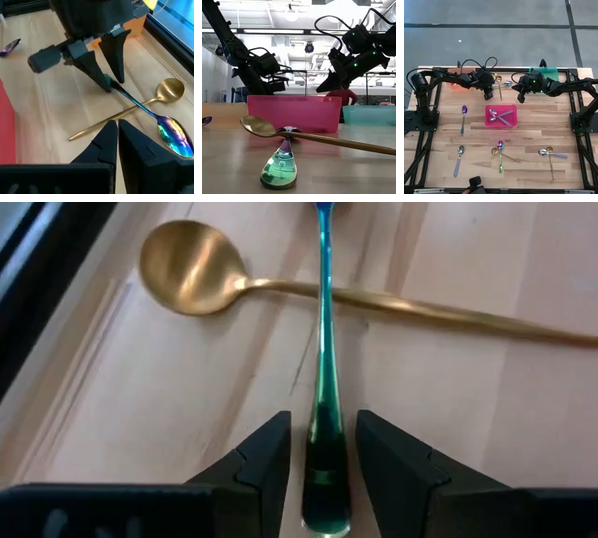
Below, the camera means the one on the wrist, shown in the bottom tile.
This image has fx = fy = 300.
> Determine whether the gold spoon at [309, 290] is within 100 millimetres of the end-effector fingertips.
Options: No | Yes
Yes
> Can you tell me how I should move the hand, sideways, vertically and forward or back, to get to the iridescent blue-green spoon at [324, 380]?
Left 2 millimetres; up 17 millimetres; forward 3 millimetres.
